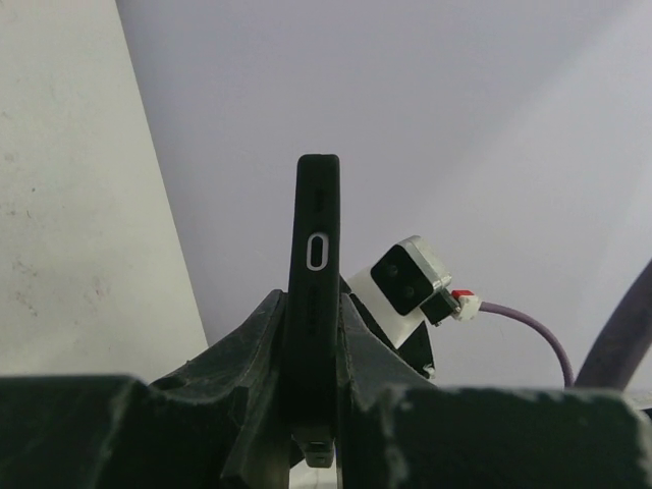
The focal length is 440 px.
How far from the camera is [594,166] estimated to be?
789 millimetres

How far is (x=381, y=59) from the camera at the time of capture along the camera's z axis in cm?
76.0

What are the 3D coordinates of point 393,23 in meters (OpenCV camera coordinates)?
(0.116, -0.376, 0.753)

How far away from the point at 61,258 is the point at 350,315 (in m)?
0.439

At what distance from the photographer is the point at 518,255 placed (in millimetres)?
808

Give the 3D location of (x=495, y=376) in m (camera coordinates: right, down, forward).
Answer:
(0.337, 0.262, 0.869)

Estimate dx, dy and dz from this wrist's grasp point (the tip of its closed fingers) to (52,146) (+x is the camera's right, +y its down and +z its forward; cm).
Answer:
(-29.3, -12.6, 32.8)

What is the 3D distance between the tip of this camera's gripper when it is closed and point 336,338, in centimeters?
5.1

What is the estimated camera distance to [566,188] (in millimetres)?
794

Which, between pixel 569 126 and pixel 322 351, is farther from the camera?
pixel 569 126

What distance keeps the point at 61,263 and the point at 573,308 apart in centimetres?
83.2

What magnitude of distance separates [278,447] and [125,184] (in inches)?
23.40

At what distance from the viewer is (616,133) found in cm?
78.3

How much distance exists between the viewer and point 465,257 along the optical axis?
0.808 m

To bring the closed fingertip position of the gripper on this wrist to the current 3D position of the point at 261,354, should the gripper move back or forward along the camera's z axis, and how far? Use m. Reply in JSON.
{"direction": "back", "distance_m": 0.059}

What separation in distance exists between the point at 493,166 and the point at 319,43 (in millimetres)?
374

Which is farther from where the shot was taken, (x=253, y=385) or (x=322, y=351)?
(x=322, y=351)

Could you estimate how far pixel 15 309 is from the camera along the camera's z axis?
382 millimetres

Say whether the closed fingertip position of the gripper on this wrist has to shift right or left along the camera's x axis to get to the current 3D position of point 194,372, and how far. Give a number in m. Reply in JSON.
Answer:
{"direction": "left", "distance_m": 0.019}

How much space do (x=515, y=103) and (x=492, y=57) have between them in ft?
0.292

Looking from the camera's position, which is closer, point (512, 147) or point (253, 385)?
point (253, 385)

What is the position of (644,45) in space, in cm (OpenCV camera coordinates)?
(55.7, -34.8, 76.3)

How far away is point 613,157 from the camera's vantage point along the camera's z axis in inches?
31.02

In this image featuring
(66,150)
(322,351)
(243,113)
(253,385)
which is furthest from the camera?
(243,113)

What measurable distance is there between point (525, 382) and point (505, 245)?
291mm

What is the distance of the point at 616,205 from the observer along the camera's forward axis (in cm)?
79.9

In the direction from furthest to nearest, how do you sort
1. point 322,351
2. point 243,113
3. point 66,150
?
point 243,113 > point 66,150 > point 322,351
